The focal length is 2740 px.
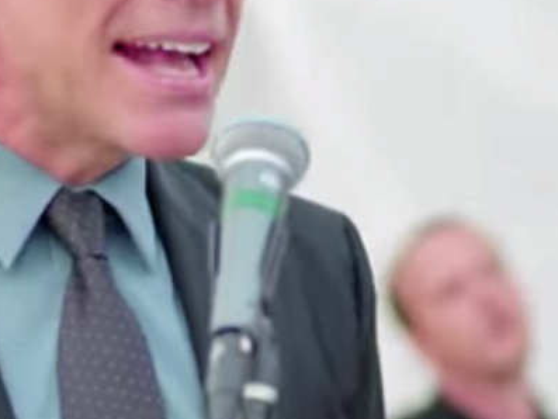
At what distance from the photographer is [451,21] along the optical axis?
5.32 meters

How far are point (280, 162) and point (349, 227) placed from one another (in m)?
0.64

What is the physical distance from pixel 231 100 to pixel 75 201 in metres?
2.69

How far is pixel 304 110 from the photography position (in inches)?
210

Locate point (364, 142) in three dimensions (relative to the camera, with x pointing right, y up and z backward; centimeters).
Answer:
(17, 13, -539)

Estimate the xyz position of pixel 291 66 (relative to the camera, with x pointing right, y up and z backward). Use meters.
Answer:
(0.02, 0.28, -5.34)

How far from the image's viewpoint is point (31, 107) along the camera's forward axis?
264cm

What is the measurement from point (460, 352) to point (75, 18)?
3.62m

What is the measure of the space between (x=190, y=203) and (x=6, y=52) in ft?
0.93

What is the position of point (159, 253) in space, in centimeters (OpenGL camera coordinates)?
(-12, -4, -275)

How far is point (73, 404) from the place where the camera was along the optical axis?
8.45 feet

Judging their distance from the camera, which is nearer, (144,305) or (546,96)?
(144,305)

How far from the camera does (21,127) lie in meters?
2.66

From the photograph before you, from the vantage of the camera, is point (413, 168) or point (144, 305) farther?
point (413, 168)

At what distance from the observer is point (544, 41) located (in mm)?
5266

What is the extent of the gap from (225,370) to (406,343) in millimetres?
4180

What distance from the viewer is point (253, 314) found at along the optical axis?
2.12m

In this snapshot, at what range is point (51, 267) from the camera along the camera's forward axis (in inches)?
105

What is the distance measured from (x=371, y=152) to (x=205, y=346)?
2762 millimetres

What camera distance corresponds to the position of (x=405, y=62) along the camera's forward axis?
17.6ft

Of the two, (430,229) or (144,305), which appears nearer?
(144,305)
